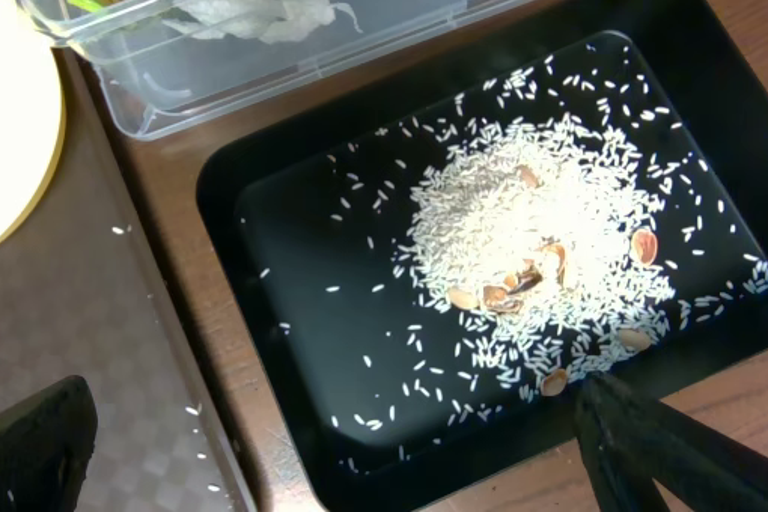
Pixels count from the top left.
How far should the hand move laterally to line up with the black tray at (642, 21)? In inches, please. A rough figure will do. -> Right 7 inches
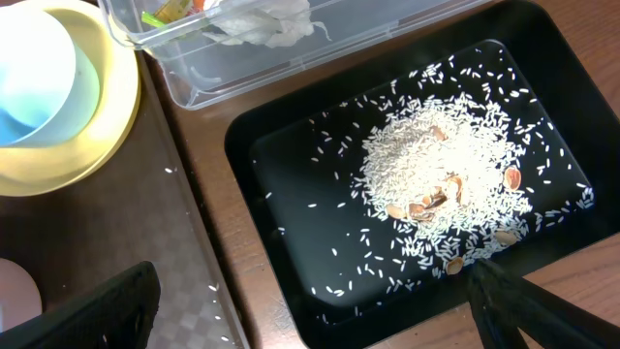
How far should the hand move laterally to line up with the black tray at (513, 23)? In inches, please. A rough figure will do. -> Right 7 inches
